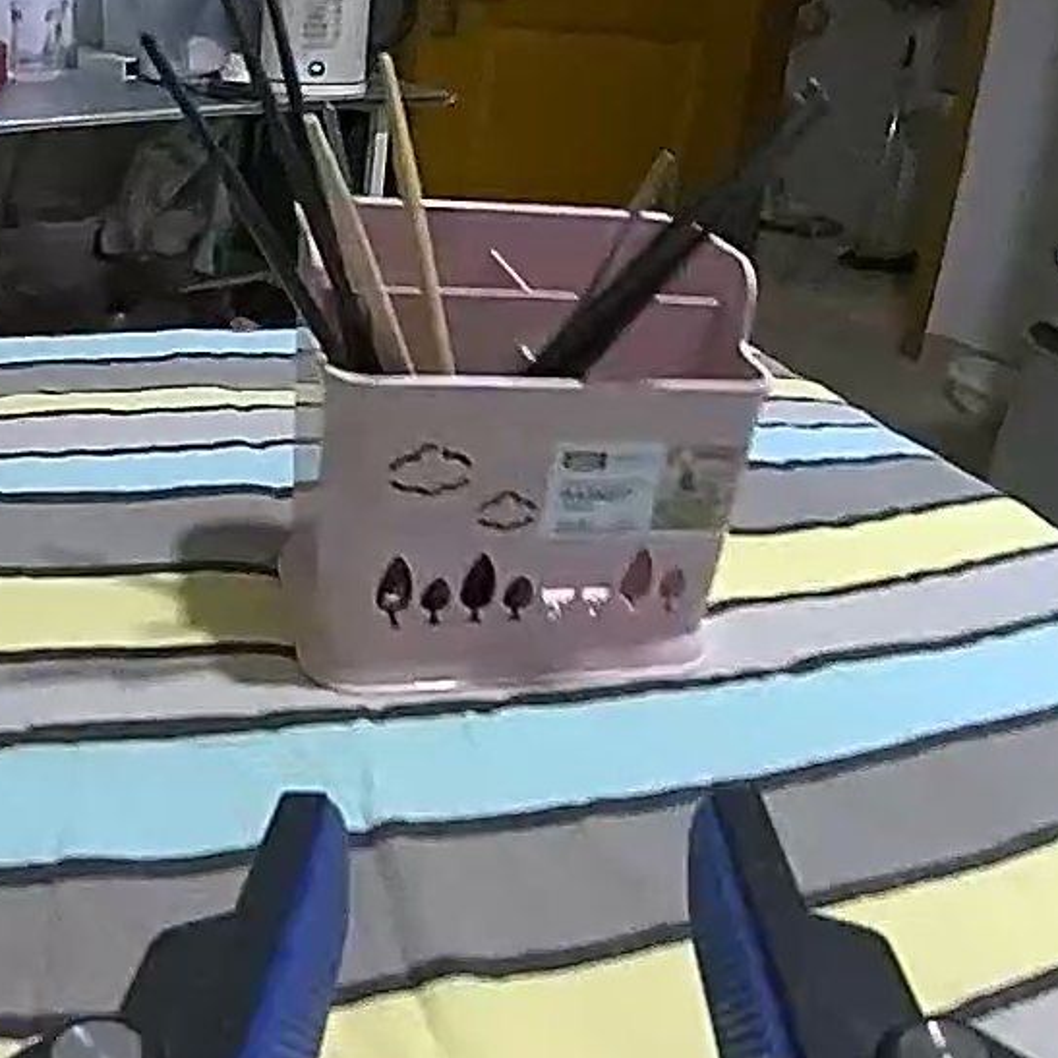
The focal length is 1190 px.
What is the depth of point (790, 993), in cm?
8.5
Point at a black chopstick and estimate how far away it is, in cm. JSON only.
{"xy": [296, 283], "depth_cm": 32.8}
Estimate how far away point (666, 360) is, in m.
0.408
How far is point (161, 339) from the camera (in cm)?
67.8
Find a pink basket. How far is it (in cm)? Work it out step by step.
Location: (480, 527)
Endpoints: (297, 439), (745, 462)
Size in pixels = √((745 - 297)² + (462 - 439)²) = 449 px
Real size ≈ 14.5 cm
Depth = focal length · real size / size in pixels = 1190 · 14.5 / 449 = 38.4 cm
